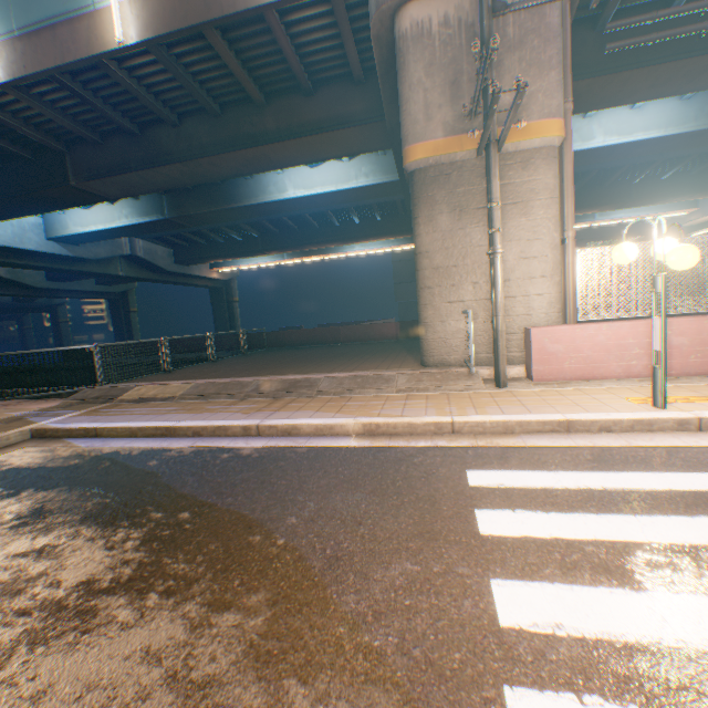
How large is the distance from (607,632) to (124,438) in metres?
6.45

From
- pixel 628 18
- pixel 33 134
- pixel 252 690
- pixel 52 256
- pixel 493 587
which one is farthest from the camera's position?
pixel 52 256

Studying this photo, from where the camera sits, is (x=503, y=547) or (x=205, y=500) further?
(x=205, y=500)

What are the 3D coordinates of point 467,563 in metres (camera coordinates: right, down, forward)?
(0.75, 1.38, 2.34)

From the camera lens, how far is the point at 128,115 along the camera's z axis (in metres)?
12.9

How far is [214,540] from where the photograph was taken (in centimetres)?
283

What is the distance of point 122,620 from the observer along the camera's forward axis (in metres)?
2.11

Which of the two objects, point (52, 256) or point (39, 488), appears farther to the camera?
point (52, 256)

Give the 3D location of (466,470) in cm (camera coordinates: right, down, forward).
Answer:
(117, 121, 368)

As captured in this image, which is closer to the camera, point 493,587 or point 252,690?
point 252,690

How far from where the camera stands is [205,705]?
62.6 inches

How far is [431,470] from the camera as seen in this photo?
3.75m

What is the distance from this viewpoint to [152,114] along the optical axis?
1302 centimetres

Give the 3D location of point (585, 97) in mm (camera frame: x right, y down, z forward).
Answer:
(7416, -8195, 11328)

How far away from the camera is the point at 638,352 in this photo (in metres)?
6.00

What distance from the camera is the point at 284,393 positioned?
7.25 metres

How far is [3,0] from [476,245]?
50.1 ft

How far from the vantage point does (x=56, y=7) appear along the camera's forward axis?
9945 millimetres

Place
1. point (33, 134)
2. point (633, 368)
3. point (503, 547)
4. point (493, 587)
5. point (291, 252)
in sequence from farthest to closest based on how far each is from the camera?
point (291, 252)
point (33, 134)
point (633, 368)
point (503, 547)
point (493, 587)

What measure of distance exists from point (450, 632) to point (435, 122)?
8.68 m

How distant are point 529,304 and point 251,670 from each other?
7.76 m

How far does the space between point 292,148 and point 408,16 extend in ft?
21.5

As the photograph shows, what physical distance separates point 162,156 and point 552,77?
13226mm
